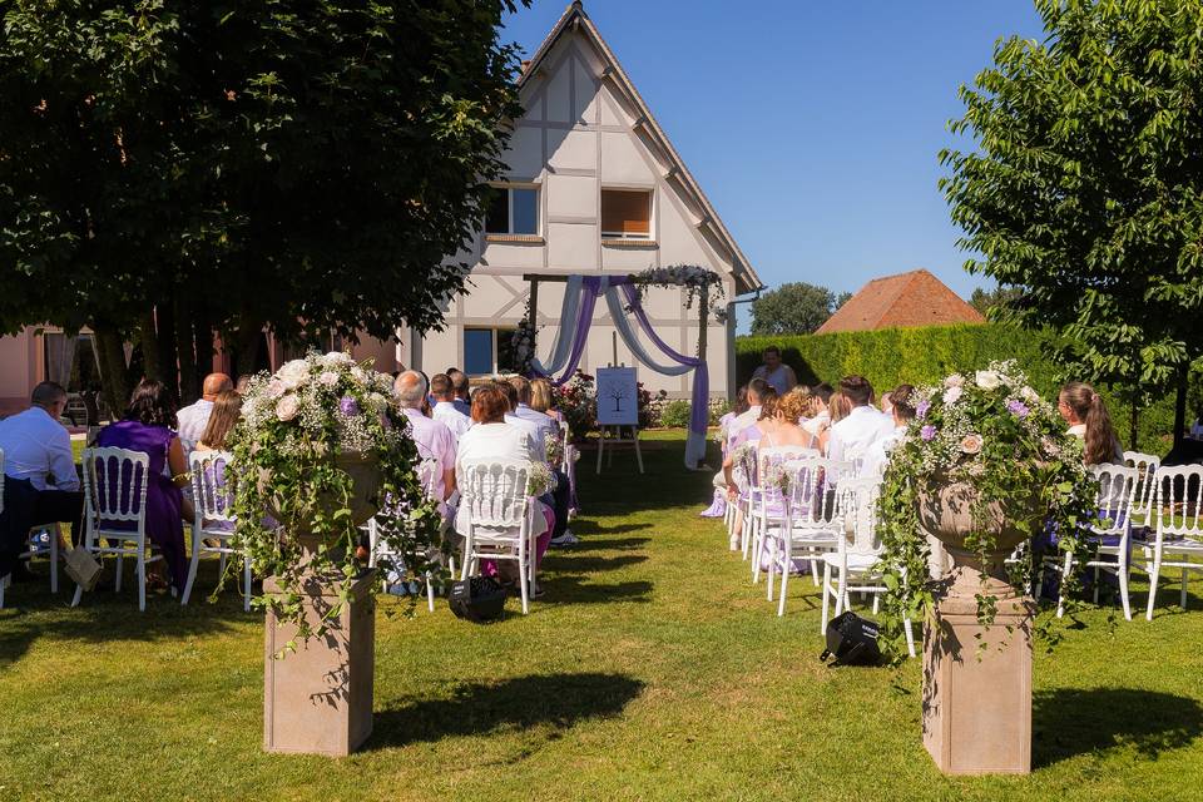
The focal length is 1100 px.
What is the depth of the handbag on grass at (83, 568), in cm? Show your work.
Opposite edges: (66, 551), (93, 587)
Actual size ≈ 29.1 cm
Apparent size = sqrt((93 - 66)^2 + (587 - 551)^2) = 45 px
Depth = focal length * actual size / apparent size = 1100 * 29.1 / 45 = 711.3 cm
